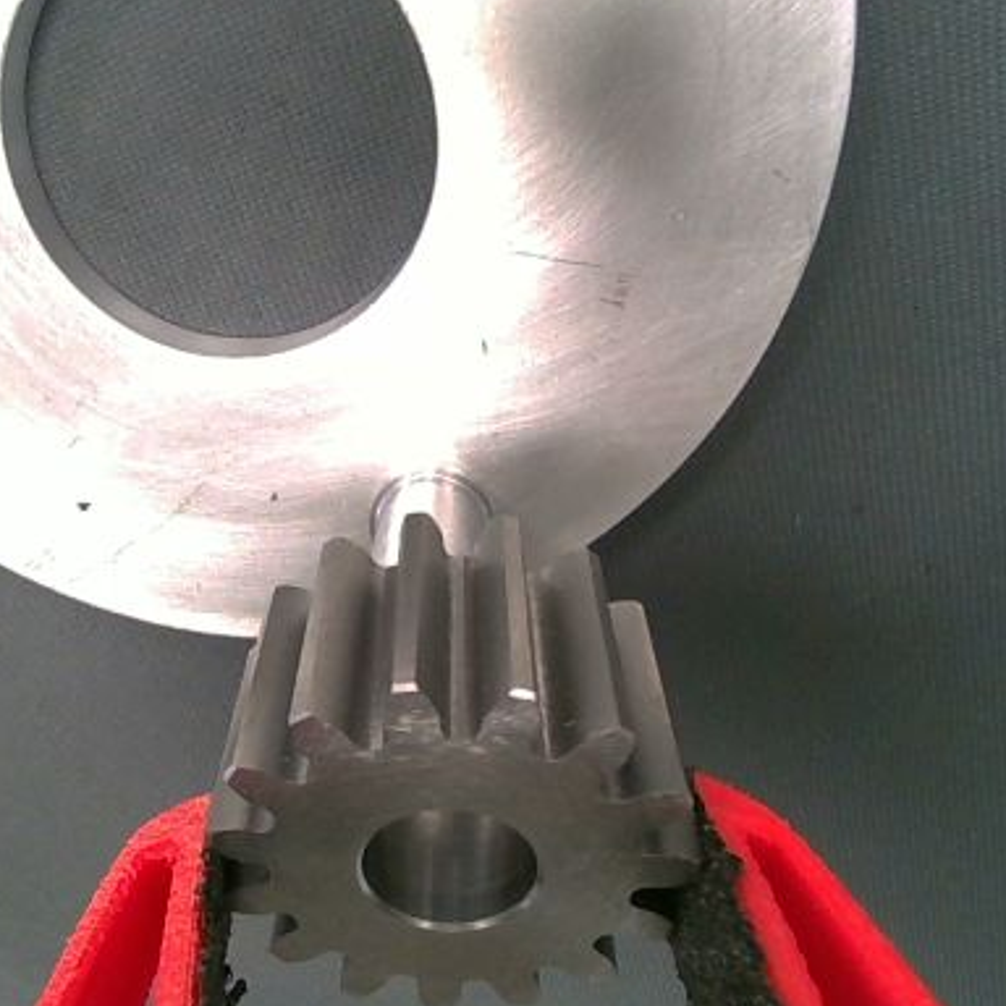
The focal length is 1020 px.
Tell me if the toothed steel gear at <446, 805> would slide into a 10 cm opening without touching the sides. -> Yep.
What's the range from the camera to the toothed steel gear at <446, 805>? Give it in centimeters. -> 8.1 cm.
